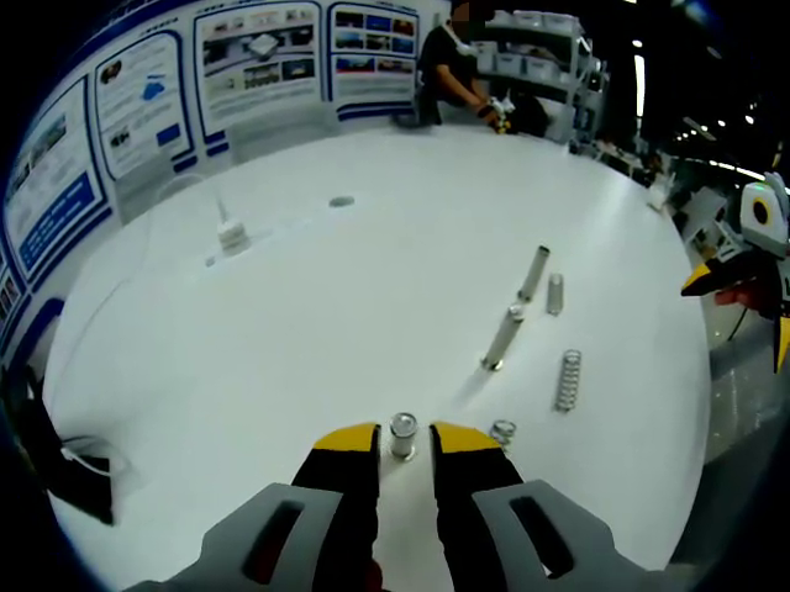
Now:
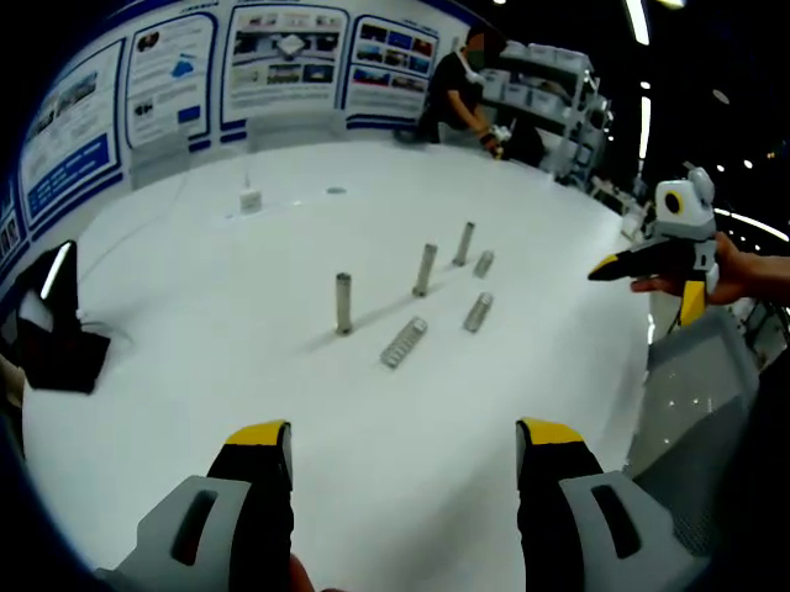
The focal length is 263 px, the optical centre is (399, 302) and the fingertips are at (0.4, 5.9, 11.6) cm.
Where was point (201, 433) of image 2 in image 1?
out of view
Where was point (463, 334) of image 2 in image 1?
[558, 417]
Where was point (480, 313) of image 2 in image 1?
[570, 380]
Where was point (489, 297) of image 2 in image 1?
[576, 355]
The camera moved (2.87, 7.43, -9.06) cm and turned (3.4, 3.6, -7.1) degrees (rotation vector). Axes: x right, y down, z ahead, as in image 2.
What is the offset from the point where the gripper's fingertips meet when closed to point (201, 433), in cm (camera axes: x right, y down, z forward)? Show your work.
In image 1: out of view, so can't triangulate
Depth ≈ 13.1 cm
Right of the camera ≈ -14.2 cm
Down from the camera ≈ 9.5 cm
Offset = (right, down, depth) - fingertips = (-14.2, 9.5, 13.1) - (0.4, 5.9, 11.6) = (-14.6, 3.6, 1.5) cm
Would closing now pinch that exact spot? no
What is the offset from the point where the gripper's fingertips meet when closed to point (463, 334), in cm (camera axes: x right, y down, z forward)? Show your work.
In image 1: (558, 417)
Lens distortion: too large to triangulate
Depth ≈ 24.2 cm
Right of the camera ≈ 6.1 cm
Down from the camera ≈ 3.1 cm
Offset = (right, down, depth) - fingertips = (6.1, 3.1, 24.2) - (0.4, 5.9, 11.6) = (5.7, -2.8, 12.6) cm
Would closing now pinch that exact spot? no
